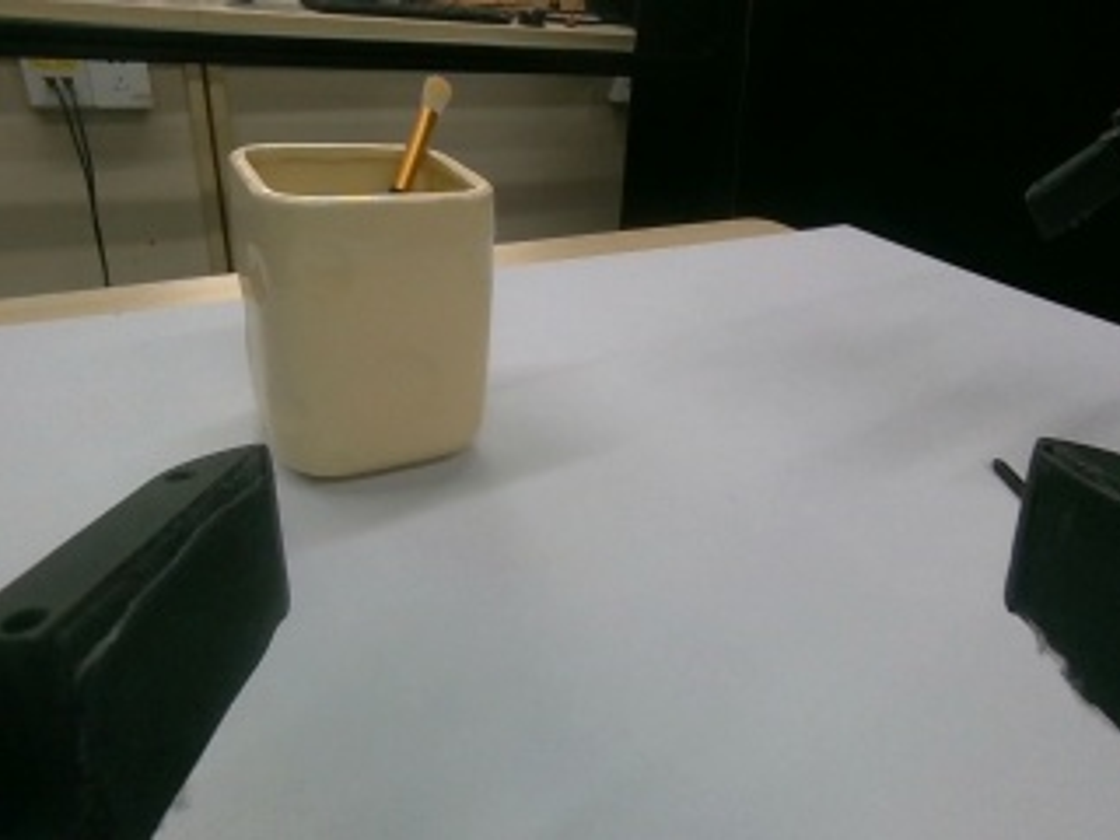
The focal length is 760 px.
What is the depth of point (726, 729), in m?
0.213
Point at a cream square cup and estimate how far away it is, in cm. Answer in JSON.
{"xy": [362, 257], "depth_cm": 24.7}
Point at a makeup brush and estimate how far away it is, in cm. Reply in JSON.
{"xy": [432, 92], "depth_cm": 30.7}
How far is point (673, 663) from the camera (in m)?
0.233
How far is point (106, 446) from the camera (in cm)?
30.1
